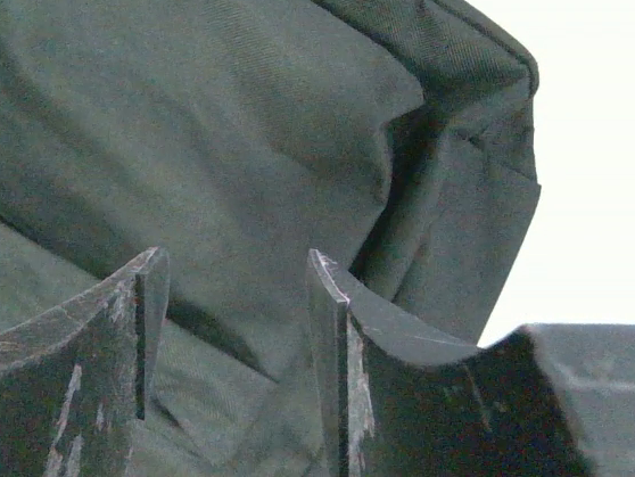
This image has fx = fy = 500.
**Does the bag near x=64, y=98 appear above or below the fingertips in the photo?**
above

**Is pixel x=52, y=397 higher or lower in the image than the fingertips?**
lower

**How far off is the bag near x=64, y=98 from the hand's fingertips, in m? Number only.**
0.108

